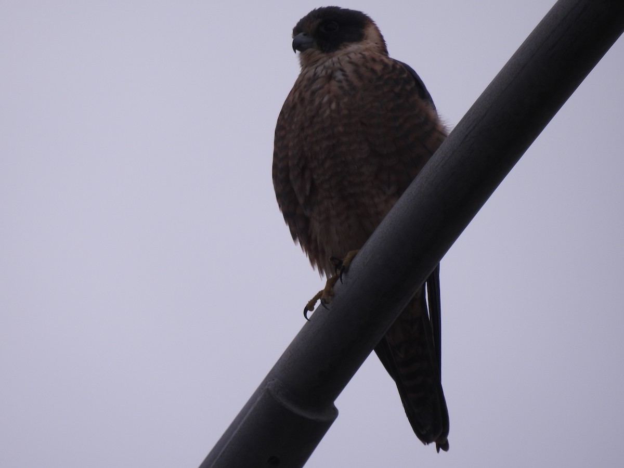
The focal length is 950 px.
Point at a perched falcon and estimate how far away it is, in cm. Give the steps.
Pixel: (360, 178)
Edges: (322, 9), (425, 443)
Size in the image = sqrt((425 - 322)**2 + (443 - 9)**2) = 446 px
True size ~ 29.0 cm
Distance from the camera = focal length * true size / size in the image = 950 * 29.0 / 446 = 61.8 cm
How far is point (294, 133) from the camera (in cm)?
62.9
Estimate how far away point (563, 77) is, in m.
0.398
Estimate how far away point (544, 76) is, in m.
0.398
